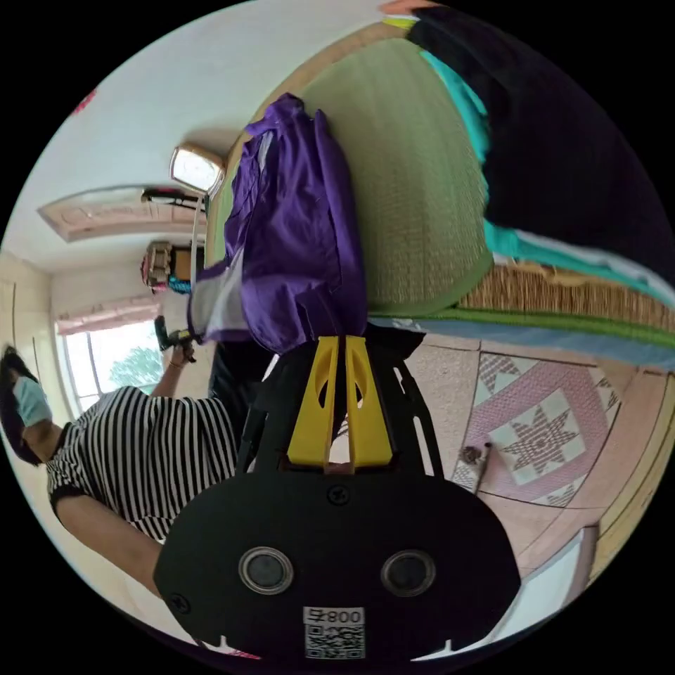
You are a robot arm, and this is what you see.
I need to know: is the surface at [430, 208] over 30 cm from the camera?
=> no
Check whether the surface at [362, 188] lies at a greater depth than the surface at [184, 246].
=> no
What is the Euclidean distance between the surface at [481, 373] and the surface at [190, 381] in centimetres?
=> 318.4 cm or so.
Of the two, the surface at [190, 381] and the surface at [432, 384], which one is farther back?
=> It's the surface at [190, 381].
